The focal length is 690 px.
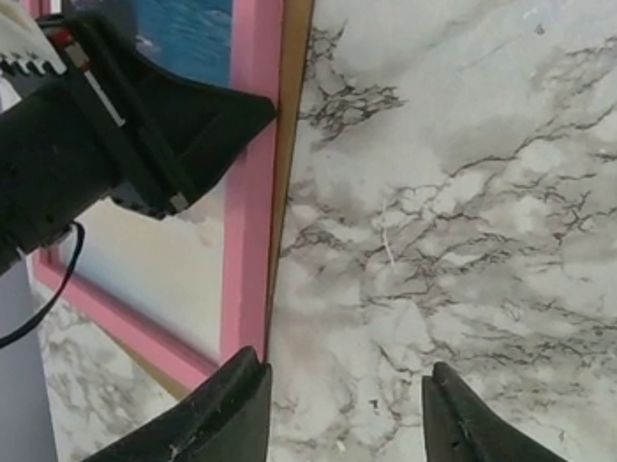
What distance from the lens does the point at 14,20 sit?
0.301 metres

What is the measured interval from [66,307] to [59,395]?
0.116 meters

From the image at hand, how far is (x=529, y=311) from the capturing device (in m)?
0.308

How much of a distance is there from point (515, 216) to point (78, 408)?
568mm

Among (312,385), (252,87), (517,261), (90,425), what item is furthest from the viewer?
(90,425)

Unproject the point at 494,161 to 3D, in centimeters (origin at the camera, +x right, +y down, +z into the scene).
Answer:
(8.5, -3.2, 31.3)

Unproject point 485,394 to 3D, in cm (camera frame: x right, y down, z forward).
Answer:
(8.8, 8.1, 33.2)

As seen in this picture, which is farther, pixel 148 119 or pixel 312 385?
pixel 312 385

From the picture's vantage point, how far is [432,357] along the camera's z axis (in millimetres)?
355

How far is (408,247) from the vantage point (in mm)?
359

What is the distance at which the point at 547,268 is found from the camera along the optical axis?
0.299 m

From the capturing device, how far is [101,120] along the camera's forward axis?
321 millimetres

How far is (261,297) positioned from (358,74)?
0.506 feet

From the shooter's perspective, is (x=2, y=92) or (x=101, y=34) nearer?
(x=101, y=34)

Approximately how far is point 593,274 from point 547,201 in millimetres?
37

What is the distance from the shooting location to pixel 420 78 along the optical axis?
1.117 feet

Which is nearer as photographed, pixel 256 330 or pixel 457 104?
pixel 457 104

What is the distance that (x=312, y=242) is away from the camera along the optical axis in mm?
415

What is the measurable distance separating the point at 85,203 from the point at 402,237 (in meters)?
0.157

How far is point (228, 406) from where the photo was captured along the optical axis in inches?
4.40

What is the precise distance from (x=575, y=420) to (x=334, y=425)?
16.8cm

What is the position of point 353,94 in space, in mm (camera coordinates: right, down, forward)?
(25, -73, 376)

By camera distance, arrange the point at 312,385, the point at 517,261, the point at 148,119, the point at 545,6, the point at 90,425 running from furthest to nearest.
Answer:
the point at 90,425 > the point at 312,385 > the point at 148,119 > the point at 517,261 > the point at 545,6
